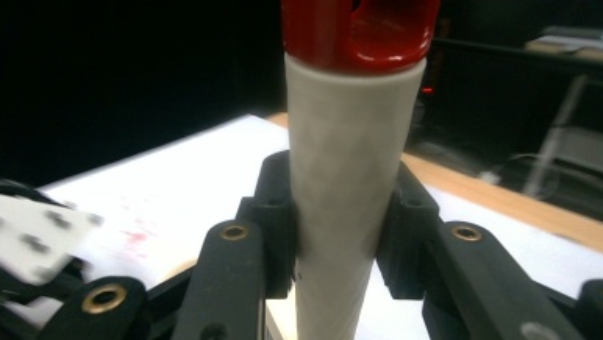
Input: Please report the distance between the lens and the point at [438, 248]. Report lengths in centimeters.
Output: 7.0 centimeters.
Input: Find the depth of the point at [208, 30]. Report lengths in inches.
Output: 50.7 inches.
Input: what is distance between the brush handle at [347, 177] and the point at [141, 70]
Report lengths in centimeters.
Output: 123.9 centimeters.
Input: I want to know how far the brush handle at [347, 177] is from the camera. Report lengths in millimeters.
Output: 68 millimeters.
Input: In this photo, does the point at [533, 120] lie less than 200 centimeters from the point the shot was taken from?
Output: Yes.
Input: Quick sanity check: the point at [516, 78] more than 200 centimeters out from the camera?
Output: No.
